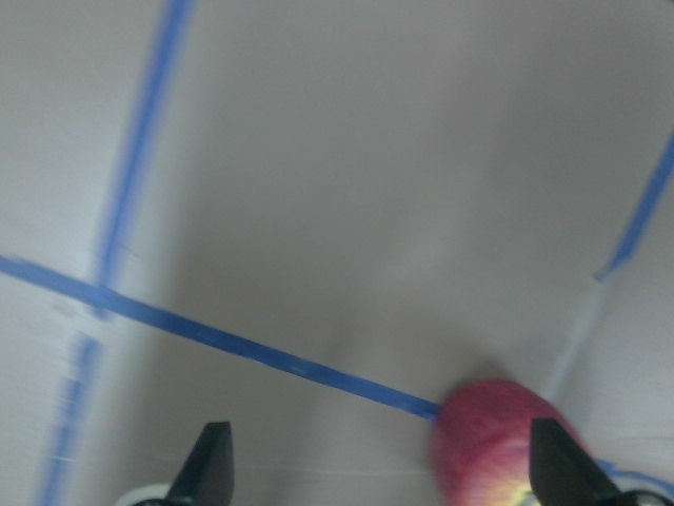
Query: So is the apple located at column 506, row 448 left of the fingers, or right of them?
Result: Right.
Query: How far ahead of your fingertips is the apple located at column 506, row 448, counting only the way the gripper faces? No need to be exact.
Result: 6 centimetres.
Query: camera view, up or down, to get the fingers pointed at the apple located at column 506, row 448
Result: Down.
